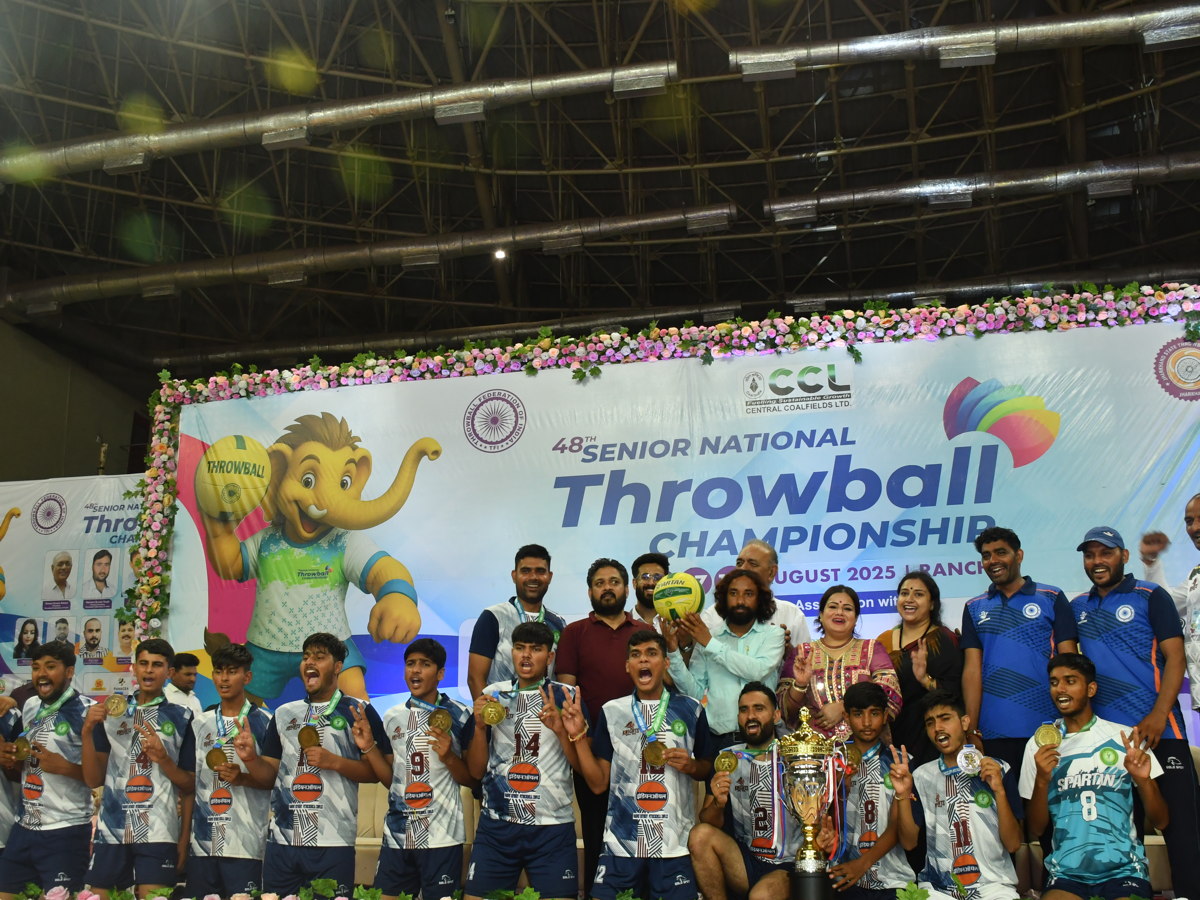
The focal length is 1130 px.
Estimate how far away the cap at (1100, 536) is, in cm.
485.0
